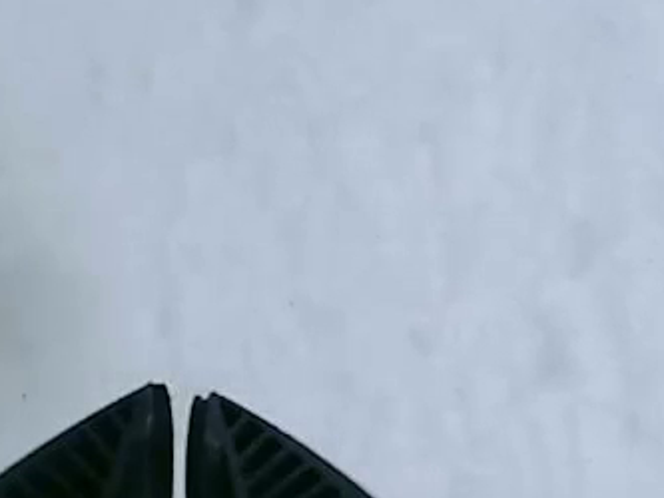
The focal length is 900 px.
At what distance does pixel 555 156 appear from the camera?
192 millimetres

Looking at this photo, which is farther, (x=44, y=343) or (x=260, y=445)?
(x=44, y=343)

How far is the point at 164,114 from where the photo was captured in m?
0.187

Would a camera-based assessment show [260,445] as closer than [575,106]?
Yes

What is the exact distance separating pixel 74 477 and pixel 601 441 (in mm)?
117

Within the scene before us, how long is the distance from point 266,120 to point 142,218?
33 mm

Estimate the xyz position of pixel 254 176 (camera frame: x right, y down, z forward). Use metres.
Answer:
(-0.016, -0.015, 0.187)

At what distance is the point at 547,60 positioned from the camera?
0.633 feet

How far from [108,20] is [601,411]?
12.9cm

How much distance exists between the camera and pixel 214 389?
0.184 m

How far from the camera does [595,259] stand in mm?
191

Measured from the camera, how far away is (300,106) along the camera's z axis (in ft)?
0.620

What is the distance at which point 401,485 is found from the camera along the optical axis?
18.5 cm

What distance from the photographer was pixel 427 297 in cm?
18.8

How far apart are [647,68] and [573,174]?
0.026m

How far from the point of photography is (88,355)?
183mm

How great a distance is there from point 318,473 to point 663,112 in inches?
4.65

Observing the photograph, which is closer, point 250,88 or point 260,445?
point 260,445

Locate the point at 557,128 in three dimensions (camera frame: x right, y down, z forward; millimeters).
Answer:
(45, -24, 192)

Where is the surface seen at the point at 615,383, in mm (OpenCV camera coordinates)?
(57, 28, 189)

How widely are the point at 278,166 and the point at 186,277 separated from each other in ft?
0.099
